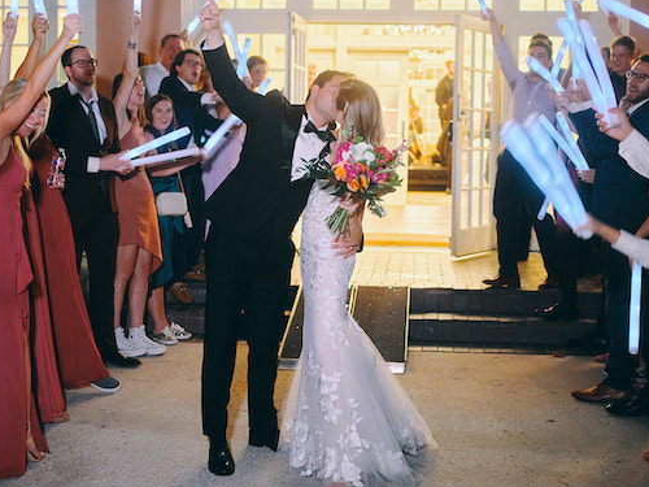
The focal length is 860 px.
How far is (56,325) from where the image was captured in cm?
466

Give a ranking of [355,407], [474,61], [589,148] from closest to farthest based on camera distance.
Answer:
[355,407] → [589,148] → [474,61]

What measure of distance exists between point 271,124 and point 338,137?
37 centimetres

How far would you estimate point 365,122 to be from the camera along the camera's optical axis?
363cm

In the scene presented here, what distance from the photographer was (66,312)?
4.66 m

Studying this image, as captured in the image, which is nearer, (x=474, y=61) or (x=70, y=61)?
(x=70, y=61)

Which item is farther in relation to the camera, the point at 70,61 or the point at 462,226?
the point at 462,226

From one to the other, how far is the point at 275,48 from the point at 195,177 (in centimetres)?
255

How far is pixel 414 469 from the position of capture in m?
3.83

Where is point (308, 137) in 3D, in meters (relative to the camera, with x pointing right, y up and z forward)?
(-0.07, 0.46, 3.74)

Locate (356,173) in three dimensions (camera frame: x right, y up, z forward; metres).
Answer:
(0.13, 0.28, 3.48)

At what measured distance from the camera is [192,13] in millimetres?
8467

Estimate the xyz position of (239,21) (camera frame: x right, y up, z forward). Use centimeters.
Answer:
(-86, 224, 865)

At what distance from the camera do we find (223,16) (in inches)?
339

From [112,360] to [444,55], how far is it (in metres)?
11.3

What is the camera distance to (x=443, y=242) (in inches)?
353

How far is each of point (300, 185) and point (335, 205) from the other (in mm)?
179

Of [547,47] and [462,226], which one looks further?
[462,226]

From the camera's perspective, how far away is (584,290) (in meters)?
6.50

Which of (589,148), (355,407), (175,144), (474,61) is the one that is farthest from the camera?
(474,61)

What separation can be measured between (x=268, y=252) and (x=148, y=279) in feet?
7.08

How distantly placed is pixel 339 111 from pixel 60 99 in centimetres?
206

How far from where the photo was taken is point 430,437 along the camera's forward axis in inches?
161
